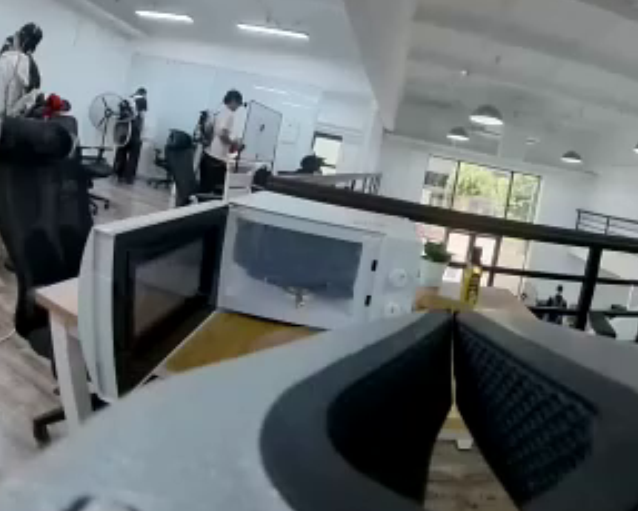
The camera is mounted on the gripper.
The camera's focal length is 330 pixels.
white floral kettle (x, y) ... white floral kettle not found
pixel of the microwave ... (310, 256)
